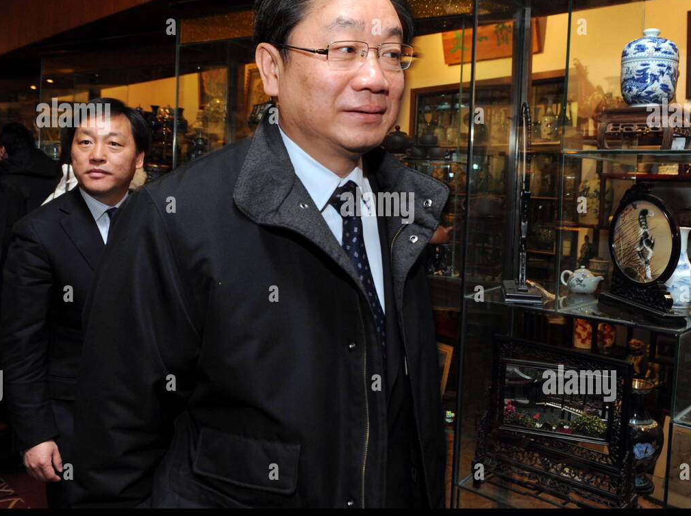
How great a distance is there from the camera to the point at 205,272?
3.29 ft

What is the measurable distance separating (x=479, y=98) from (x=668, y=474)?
1.45 m

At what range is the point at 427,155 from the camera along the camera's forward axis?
302 cm

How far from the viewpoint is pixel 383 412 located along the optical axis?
41.7 inches

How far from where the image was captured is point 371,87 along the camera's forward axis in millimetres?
1081

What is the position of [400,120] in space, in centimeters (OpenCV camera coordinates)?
(30, -74, 314)

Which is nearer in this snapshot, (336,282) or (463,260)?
(336,282)

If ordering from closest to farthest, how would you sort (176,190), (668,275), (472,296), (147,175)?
1. (176,190)
2. (668,275)
3. (472,296)
4. (147,175)

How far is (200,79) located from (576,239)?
276 centimetres

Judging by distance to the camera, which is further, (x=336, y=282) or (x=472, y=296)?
(x=472, y=296)

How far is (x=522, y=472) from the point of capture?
6.74ft

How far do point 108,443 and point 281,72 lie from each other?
2.42 feet

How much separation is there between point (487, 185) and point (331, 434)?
1516 millimetres

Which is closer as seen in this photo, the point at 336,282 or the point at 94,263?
the point at 336,282

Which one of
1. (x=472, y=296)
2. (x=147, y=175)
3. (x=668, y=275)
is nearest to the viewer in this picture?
(x=668, y=275)

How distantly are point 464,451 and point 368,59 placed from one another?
65.0 inches

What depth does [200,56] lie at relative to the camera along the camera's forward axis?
12.7 ft

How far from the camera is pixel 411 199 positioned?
4.18 feet

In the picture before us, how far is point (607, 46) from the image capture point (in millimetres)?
1988

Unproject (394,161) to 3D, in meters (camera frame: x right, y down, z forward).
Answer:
(0.11, -0.22, 1.34)

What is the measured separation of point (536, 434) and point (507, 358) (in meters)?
0.27

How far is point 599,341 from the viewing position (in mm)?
2055

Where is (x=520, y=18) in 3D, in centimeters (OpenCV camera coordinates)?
(68, -94, 226)
